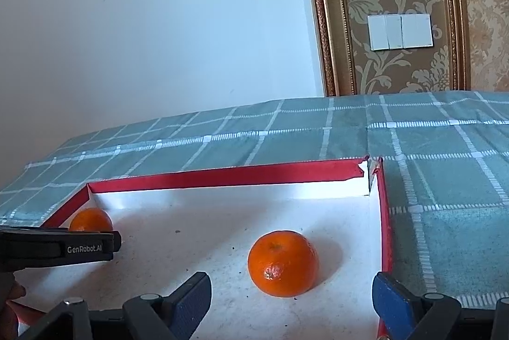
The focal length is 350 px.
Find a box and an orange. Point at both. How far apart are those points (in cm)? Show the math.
Box: pixel (180, 224), depth ~ 31.0 cm
Orange: pixel (281, 262), depth ~ 20.4 cm
Gap across the image ~ 9.8 cm
Depth gap = 31.0 - 20.4 = 10.6 cm
Distance = sqrt(gap across the image**2 + depth gap**2) = sqrt(9.8**2 + 10.6**2) = 14.4 cm
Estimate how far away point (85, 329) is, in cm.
7.0
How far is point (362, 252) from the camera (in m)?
0.244
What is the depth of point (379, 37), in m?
0.781
